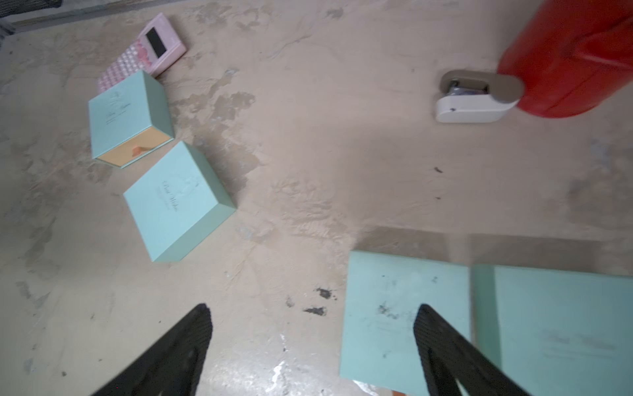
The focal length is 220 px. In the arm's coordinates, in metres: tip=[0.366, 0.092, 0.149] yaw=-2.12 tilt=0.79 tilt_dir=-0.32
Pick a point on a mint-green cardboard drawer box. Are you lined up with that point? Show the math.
Mint-green cardboard drawer box: at (179, 200)
Where the gripper would land if it went straight down: (343, 293)
Gap right in the picture ~ -0.175 m
Gap up in the picture ~ 0.087 m
Picture right, in the arm's axes = (cos(yaw), sin(yaw)) = (cos(-2.12), sin(-2.12)) = (-0.522, -0.853)
Picture up, in the arm's axes = (-sin(yaw), cos(yaw)) = (0.853, -0.522)
Move = gap right * picture right + gap up * picture up = -0.175 * (-0.522, -0.853) + 0.087 * (0.853, -0.522) = (0.166, 0.104) m
Goal = tip + move = (0.366, 0.092) + (0.166, 0.104) = (0.532, 0.196) m
Length of the move = sqrt(0.166**2 + 0.104**2) = 0.196 m
Lined up (within 0.02 m)? 0.196 >= 0.02, so no
